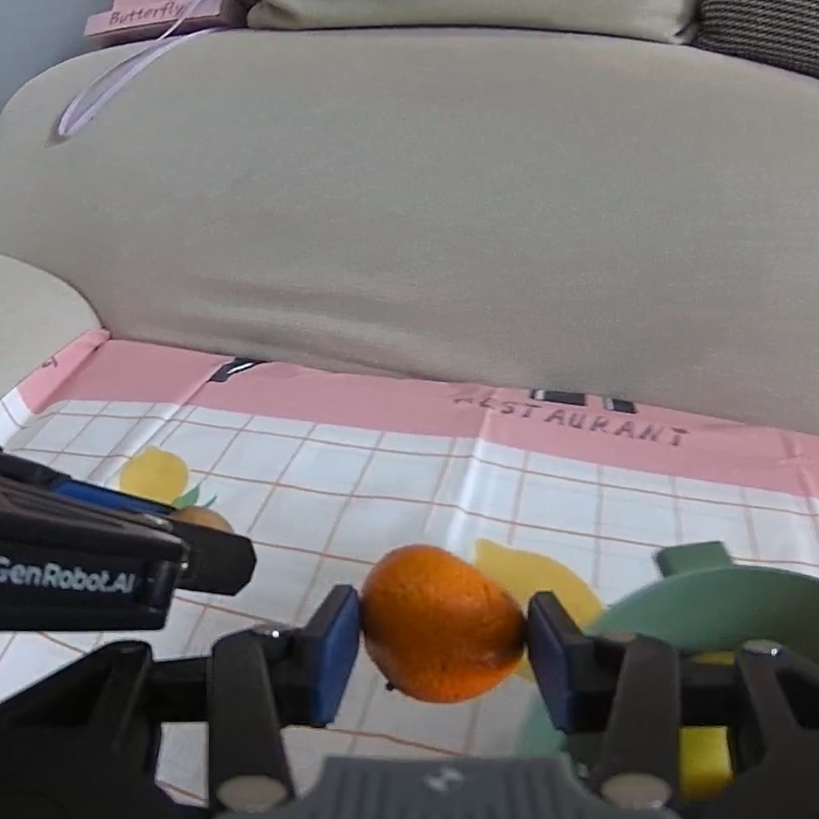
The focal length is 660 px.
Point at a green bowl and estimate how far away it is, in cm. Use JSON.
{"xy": [708, 601], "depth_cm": 25.0}
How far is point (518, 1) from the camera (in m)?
0.47
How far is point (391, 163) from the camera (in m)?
0.50
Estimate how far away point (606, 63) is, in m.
0.46
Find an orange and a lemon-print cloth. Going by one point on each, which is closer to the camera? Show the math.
Orange: at (441, 628), depth ≈ 13.4 cm
Lemon-print cloth: at (558, 490), depth ≈ 40.5 cm
Compare the depths: 13.4 < 40.5
Closer: orange
